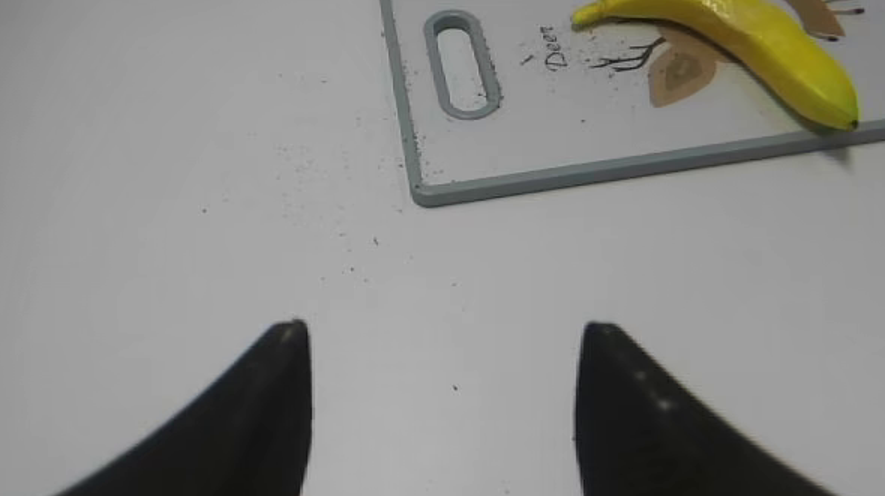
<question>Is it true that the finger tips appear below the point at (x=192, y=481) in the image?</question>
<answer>no</answer>
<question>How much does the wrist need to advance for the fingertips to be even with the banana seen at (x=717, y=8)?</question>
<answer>~37.7 cm</answer>
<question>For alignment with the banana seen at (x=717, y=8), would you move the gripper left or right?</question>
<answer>right</answer>
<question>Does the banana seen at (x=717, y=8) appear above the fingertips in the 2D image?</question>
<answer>yes</answer>
